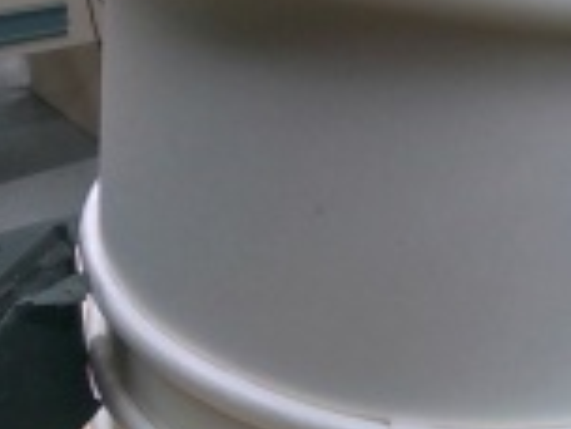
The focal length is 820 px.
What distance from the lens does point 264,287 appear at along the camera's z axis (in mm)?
64

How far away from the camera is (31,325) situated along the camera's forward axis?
8.3 centimetres

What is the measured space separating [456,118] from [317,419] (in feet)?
0.088

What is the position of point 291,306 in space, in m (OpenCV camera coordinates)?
(0.001, 0.007, 0.063)

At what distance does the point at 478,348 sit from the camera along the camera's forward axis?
61 millimetres

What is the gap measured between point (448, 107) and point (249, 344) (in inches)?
1.02

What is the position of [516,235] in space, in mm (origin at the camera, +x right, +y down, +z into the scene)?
(16, 1, 57)

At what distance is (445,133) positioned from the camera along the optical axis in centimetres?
5.4

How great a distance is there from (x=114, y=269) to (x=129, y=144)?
14 mm

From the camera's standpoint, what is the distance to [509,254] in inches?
2.25

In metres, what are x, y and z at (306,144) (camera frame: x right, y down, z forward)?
(0.002, -0.005, 0.057)

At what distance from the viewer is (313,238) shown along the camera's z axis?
60 mm

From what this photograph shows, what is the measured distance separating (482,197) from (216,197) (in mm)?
20

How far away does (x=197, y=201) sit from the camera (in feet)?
0.212

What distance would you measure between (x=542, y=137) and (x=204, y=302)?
0.100 ft

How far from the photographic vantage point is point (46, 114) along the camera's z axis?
80.61 inches

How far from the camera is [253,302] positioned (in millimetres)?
65
